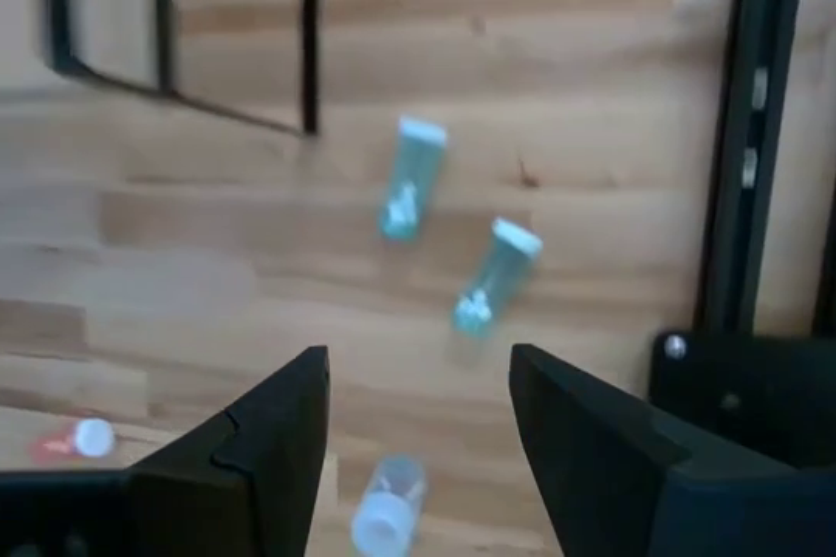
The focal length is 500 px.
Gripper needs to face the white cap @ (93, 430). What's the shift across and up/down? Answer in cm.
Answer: left 22.0 / down 17.5
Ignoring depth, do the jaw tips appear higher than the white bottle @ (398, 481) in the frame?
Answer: yes
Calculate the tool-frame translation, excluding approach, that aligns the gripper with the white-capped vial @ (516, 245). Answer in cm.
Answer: right 6.6 / down 2.7
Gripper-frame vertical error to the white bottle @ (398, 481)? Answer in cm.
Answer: down 17.8
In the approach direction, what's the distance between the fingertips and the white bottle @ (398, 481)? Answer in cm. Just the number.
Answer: 15.7
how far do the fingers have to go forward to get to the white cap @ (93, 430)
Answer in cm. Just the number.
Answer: 20.2
